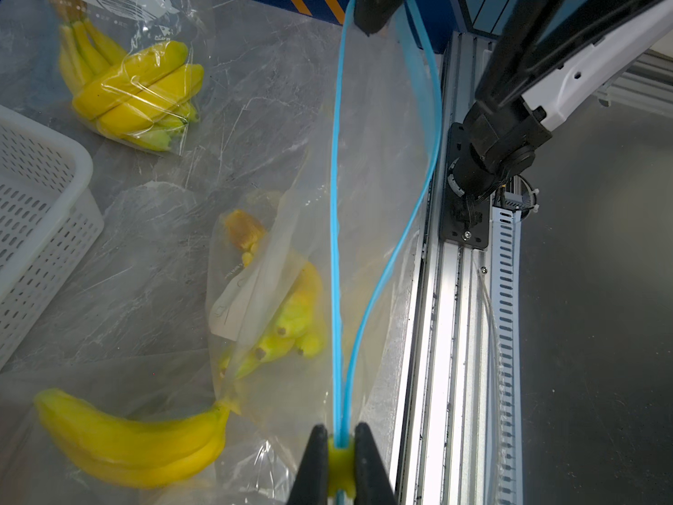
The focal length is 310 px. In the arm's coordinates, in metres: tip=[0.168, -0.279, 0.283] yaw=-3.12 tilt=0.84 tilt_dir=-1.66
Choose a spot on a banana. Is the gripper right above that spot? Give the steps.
Banana: at (144, 66)
Going straight down, the gripper lands at: (343, 440)
Gap right in the image ≈ -0.212 m
Gap up in the image ≈ 0.349 m
Image right, in the arm's axes = (cos(yaw), sin(yaw)) = (cos(-3.12), sin(-3.12)) = (-1.000, -0.022)
Image up, in the arm's axes = (-sin(yaw), cos(yaw)) = (0.022, -1.000)
Move = gap right · image right + gap up · image up = -0.212 · (-1.000, -0.022) + 0.349 · (0.022, -1.000) = (0.220, -0.344) m
New position = tip + move = (0.168, -0.279) + (0.220, -0.344) = (0.388, -0.623) m
Length of the move = √(0.220² + (-0.344)²) = 0.408 m
Lined up (within 0.02 m)? 0.408 ≥ 0.02, so no
